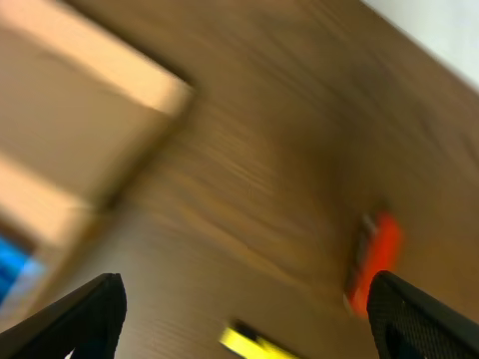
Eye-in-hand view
Robot, how far are your fingertips from the yellow highlighter? Tell me briefly.
Close to 0.249 metres.
